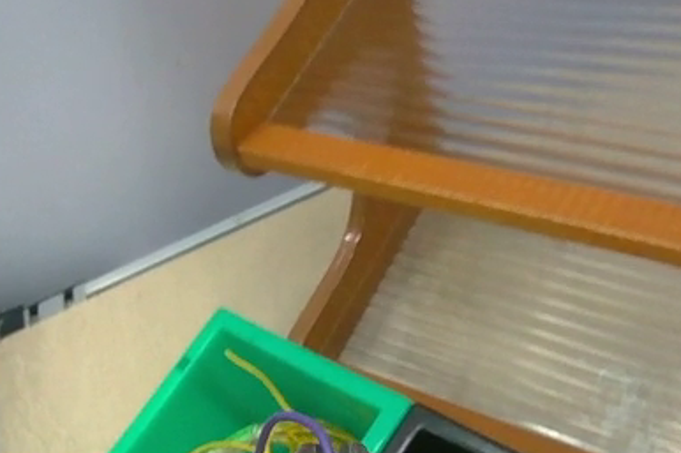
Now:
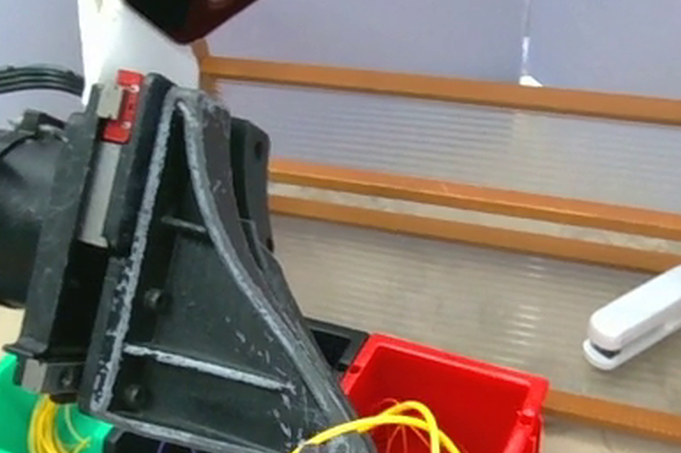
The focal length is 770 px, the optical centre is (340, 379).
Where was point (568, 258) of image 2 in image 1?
out of view
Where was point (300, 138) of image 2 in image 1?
[571, 105]
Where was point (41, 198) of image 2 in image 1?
out of view
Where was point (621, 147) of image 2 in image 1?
out of view
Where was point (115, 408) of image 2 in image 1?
moved
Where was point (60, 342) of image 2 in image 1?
moved
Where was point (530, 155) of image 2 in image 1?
out of view
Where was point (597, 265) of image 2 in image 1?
out of view
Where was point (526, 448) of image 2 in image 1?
out of view
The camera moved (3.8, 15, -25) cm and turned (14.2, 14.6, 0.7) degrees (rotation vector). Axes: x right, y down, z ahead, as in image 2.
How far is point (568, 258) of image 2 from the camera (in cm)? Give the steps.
In image 1: out of view, so can't triangulate
Estimated depth ≈ 64.9 cm
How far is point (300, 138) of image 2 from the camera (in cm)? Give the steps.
In image 1: (571, 105)
Lens distortion: small
Without the rotation = (571, 105) rotated by (-14.2, -14.6, -0.7) degrees = (359, 312)
Disparity in y = 312 - 138 = 174 px
Pixels from centre = 312 - 379 = -67 px
Depth = (focal length · move down - pixels from centre · move ahead) / disparity = (770 · 15 - (-67) · (-25)) / 174 = (11550 - 1675) / 174 = 9875 / 174 = 56.8 cm
